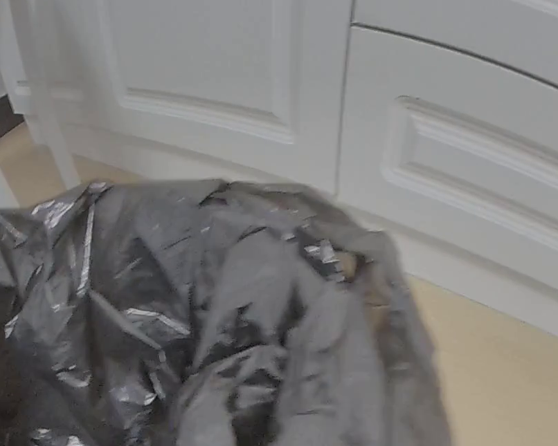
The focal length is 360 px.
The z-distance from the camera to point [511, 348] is 32.5 centimeters.
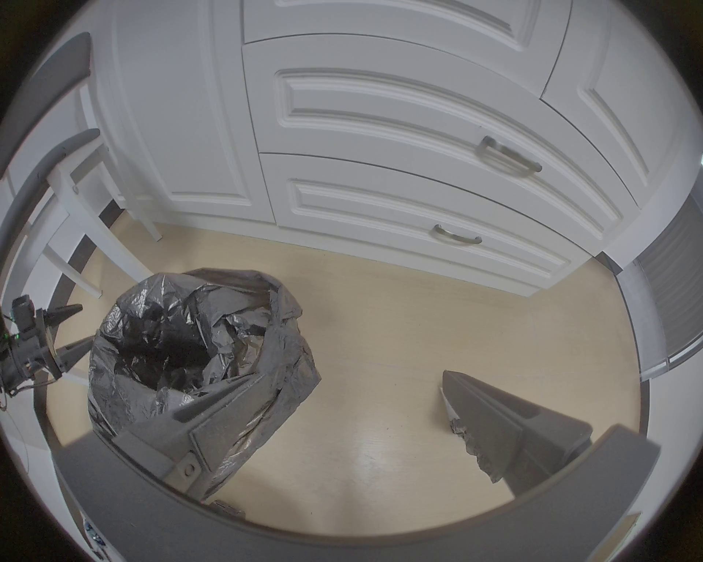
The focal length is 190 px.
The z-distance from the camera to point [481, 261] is 40.3 centimeters.
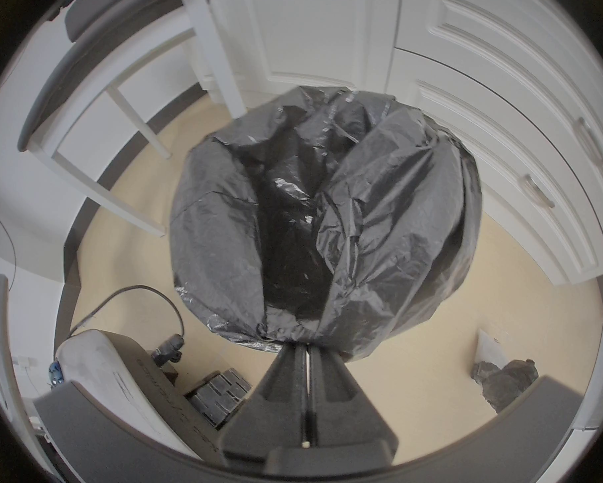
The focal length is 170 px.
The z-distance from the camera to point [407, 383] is 22.9 centimeters.
